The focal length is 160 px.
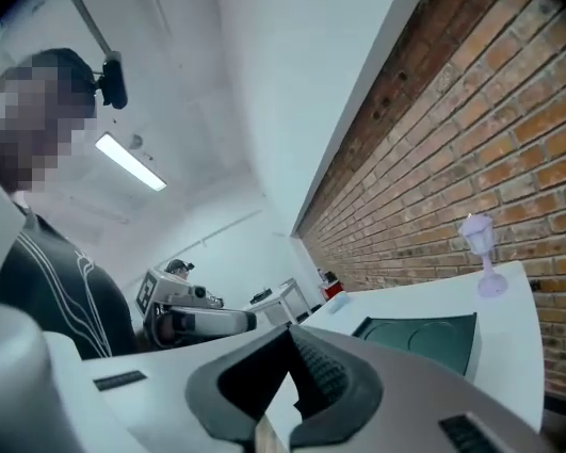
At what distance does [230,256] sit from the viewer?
2607 mm

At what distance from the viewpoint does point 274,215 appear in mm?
2821

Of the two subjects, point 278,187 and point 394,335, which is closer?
point 394,335

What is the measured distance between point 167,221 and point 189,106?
201.2cm

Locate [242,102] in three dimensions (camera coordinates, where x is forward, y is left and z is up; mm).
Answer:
(1521, 450, 1345)

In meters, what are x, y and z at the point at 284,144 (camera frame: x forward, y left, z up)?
(1.139, -0.003, 0.610)

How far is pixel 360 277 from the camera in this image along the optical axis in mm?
1213

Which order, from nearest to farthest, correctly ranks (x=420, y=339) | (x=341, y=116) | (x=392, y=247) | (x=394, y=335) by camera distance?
(x=420, y=339) → (x=394, y=335) → (x=341, y=116) → (x=392, y=247)

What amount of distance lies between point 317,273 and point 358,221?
68.11 inches

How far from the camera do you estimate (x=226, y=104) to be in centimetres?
177.6

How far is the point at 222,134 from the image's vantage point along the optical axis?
2.213 m

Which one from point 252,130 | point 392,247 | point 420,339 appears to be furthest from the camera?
point 252,130

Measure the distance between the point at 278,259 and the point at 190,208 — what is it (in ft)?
6.106

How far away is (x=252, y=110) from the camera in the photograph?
137.9 centimetres

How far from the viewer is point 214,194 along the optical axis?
285.5 centimetres

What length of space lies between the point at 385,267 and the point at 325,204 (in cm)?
66.1

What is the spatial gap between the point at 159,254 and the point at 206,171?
5.666ft

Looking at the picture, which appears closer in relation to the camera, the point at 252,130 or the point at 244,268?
the point at 252,130

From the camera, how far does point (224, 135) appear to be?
225.1 centimetres

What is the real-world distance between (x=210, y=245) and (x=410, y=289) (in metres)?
2.771

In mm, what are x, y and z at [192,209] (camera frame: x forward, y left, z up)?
(2760, 1653, 328)

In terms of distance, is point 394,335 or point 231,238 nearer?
point 394,335

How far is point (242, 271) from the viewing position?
2556 millimetres
